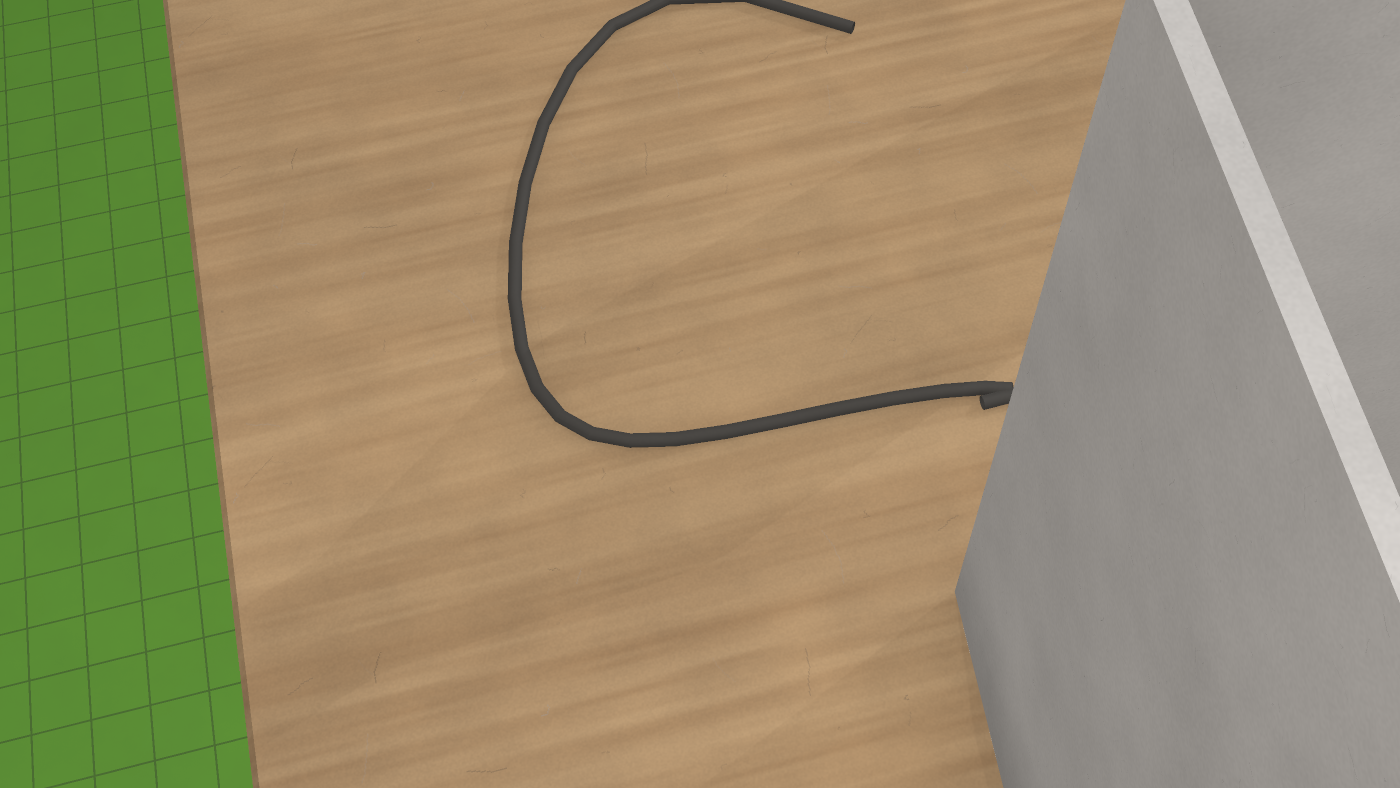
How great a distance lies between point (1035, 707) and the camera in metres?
0.336

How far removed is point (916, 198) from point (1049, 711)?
196 millimetres

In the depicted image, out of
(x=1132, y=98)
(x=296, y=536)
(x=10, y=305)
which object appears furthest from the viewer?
(x=10, y=305)

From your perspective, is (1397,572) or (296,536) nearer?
(1397,572)

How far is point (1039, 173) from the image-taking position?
1.568 ft

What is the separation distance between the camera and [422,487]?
42.7 cm

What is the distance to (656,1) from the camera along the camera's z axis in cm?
51.4

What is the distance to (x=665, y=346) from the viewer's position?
0.449 metres

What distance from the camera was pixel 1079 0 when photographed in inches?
20.28

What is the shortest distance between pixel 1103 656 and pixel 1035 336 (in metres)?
0.061

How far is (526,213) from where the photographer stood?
1.547ft

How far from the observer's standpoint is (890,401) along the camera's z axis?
43.3 cm

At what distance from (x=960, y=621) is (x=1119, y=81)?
0.659 ft

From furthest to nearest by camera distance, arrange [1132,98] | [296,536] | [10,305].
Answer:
1. [10,305]
2. [296,536]
3. [1132,98]

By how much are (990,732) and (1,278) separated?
1.148 metres

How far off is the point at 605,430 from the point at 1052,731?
158mm

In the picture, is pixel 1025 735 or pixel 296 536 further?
pixel 296 536

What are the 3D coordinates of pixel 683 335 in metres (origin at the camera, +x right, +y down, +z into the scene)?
(-0.005, -0.017, 0.450)

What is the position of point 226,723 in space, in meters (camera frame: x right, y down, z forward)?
(-0.337, 0.234, 1.100)

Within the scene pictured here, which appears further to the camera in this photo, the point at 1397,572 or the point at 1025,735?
the point at 1025,735

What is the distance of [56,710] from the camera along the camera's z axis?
1.108 m

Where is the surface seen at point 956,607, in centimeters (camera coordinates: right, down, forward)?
(6.7, 5.6, 40.5)

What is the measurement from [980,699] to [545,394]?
14.5 cm
